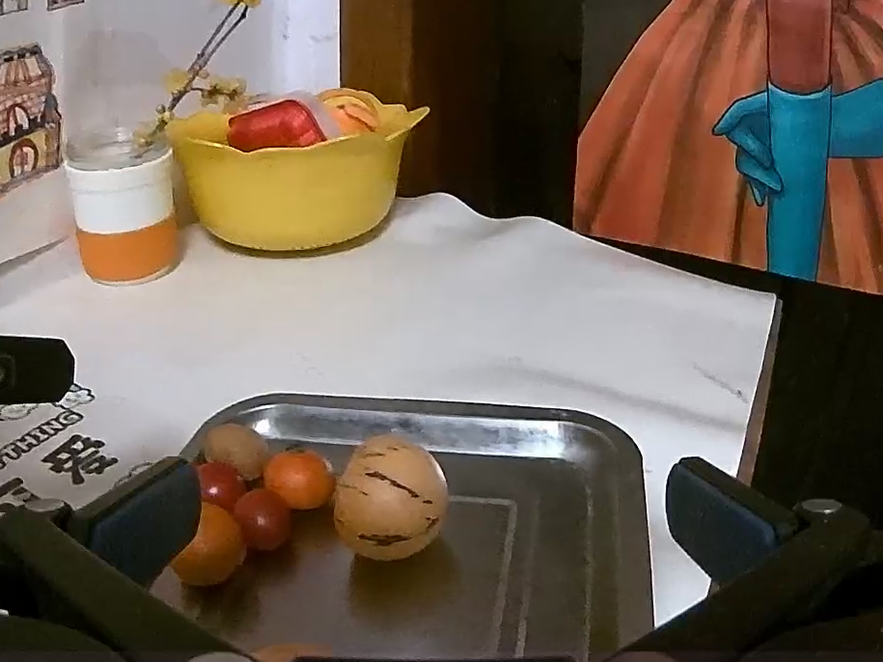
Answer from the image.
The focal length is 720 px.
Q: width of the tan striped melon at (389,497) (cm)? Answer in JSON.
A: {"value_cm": 4.2}
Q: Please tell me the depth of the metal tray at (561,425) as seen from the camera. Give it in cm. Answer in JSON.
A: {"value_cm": 32.1}
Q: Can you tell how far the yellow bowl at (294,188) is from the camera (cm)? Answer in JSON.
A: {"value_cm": 50.5}
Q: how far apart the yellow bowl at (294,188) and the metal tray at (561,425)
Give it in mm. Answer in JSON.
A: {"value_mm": 276}
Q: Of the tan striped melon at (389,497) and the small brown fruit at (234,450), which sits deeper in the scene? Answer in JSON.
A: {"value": "small brown fruit"}
